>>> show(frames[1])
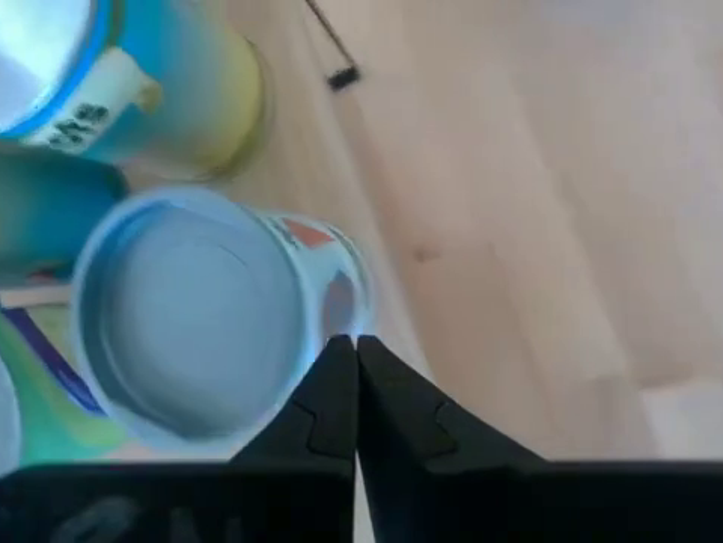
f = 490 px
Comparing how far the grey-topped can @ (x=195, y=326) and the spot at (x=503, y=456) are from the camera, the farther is the grey-topped can @ (x=195, y=326).
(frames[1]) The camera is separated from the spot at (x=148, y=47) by 12.5 centimeters.
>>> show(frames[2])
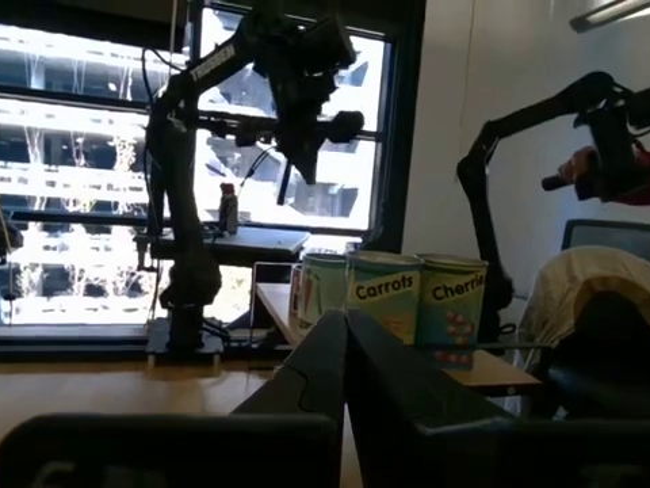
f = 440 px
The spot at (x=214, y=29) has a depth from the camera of 266.9 centimeters.
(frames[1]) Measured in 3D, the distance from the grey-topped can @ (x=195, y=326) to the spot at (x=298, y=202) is 8.7 centimeters.
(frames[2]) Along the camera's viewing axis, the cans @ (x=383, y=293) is 35.9 centimeters out.
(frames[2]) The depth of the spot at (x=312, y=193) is 310.6 centimeters.
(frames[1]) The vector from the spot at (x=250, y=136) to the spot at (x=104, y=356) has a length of 10.5 centimeters.
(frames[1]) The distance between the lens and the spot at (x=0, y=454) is 13.6 centimeters.
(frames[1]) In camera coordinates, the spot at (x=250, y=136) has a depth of 19.2 centimeters.
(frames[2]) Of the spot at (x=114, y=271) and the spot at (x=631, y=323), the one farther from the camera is the spot at (x=114, y=271).
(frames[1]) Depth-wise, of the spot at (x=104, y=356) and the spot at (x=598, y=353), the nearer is the spot at (x=104, y=356).
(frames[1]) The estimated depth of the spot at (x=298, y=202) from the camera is 19.5 centimeters.
